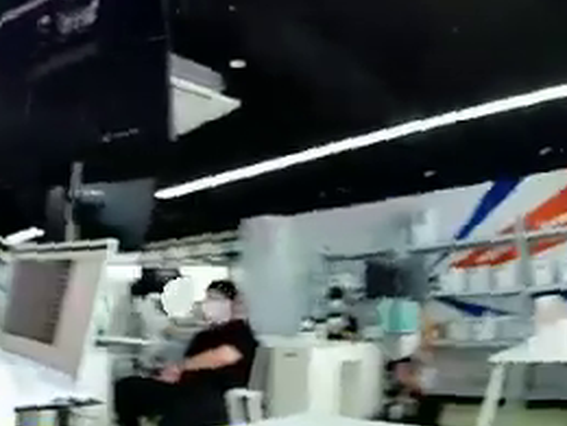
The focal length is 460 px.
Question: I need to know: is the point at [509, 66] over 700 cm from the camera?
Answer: No

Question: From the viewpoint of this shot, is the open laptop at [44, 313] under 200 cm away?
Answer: Yes

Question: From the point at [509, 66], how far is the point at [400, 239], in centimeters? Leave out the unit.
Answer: 254.8

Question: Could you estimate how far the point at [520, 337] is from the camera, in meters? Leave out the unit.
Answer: 4.231

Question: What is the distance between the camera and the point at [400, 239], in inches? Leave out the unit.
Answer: 213.4

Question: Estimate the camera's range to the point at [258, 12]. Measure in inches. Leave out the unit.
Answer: 114.8

